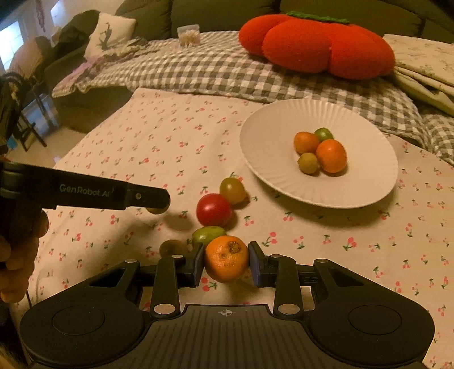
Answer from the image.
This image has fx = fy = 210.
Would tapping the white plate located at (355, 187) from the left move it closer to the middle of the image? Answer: no
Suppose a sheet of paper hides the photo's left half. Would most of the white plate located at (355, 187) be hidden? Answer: no
